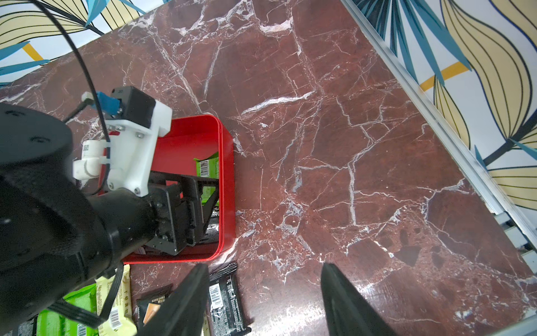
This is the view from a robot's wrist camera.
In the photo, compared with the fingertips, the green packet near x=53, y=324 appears lower.
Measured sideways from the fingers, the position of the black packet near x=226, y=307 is 2 in left.
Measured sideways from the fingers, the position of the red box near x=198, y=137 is 5 in left.
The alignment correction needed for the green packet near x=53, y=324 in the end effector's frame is 12 in left and 9 in down.
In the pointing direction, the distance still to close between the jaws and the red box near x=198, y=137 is 10 in.
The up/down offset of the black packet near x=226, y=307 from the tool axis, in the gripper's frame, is 7 in down.
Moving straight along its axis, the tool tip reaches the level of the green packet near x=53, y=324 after 3 in.
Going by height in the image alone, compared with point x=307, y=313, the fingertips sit higher.
